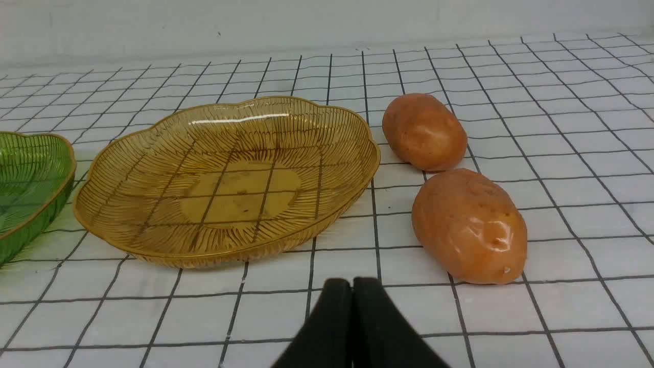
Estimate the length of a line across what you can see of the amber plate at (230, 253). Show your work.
Physical size ≈ 24.2 cm
Edge pixels: (73, 206), (380, 160)
Size in pixels = √((380 - 73)² + (206 - 160)²) = 310 px
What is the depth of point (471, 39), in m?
0.718
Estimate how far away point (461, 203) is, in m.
0.293
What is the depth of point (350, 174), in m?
0.422
